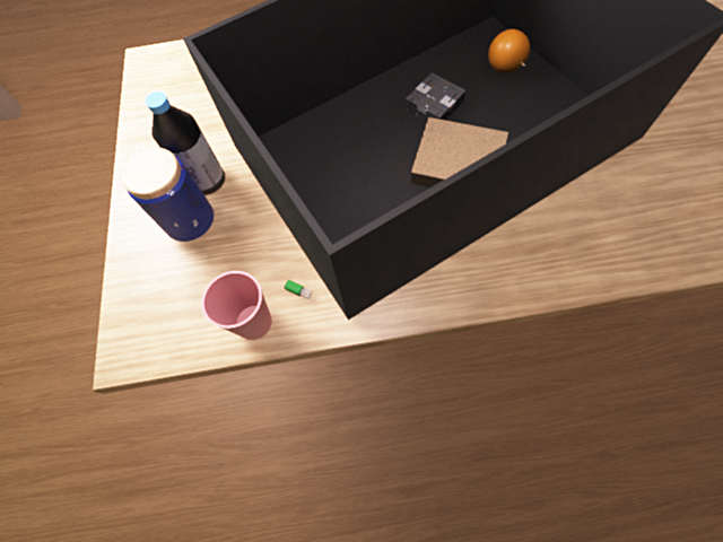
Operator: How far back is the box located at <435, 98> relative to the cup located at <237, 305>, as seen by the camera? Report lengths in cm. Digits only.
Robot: 13.4
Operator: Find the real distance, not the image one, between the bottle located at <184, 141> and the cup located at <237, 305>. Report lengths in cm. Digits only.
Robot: 25.5
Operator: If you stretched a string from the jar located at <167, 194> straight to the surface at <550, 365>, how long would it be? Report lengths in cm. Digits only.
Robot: 118.6
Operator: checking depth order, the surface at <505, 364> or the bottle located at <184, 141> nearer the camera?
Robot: bottle located at <184, 141>
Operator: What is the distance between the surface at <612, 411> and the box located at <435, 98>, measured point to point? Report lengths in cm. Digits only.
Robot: 105.9
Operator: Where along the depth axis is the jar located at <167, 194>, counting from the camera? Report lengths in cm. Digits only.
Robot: 61.1
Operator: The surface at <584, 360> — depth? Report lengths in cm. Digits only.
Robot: 133.2
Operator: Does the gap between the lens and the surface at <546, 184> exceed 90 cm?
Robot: No.
